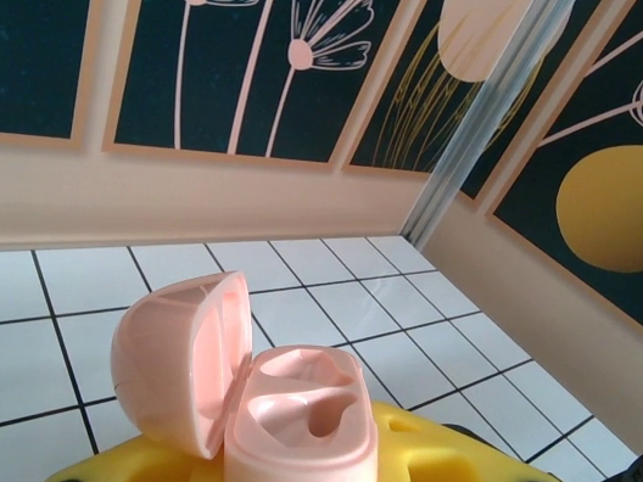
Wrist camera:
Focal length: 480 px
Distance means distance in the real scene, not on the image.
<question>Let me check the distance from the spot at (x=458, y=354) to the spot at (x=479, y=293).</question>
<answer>Looks like 9.3 in.</answer>
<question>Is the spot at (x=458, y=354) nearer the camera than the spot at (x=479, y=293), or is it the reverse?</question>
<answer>Looks like the spot at (x=458, y=354).</answer>
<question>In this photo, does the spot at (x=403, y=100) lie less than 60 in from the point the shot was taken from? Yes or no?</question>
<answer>yes</answer>
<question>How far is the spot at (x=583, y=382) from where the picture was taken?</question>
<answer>The depth is 28.5 in.</answer>
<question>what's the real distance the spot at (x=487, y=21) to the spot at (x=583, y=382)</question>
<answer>About 21.6 in.</answer>
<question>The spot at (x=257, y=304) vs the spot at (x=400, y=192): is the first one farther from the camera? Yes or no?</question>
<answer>no</answer>
